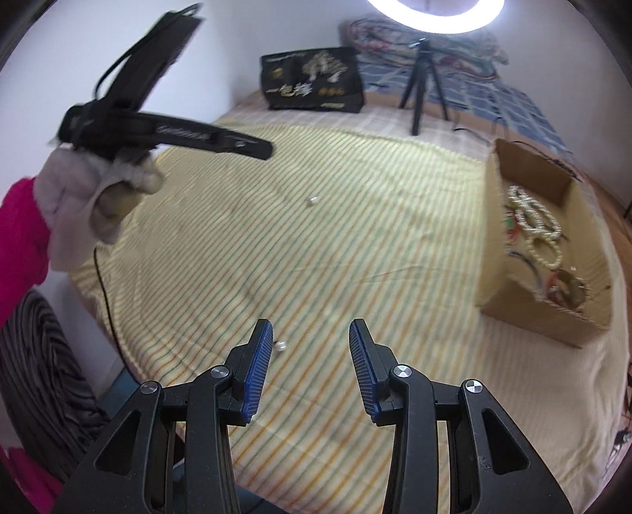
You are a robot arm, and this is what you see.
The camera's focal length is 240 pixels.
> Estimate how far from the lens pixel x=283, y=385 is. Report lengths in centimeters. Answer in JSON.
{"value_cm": 17.8}
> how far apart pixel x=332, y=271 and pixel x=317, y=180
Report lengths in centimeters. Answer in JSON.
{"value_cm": 14.7}
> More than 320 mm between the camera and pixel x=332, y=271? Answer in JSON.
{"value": false}
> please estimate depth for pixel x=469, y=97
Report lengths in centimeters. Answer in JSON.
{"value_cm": 58.6}
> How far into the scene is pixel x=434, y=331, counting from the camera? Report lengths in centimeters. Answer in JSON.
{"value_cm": 18.7}
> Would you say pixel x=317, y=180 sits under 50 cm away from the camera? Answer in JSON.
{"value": true}
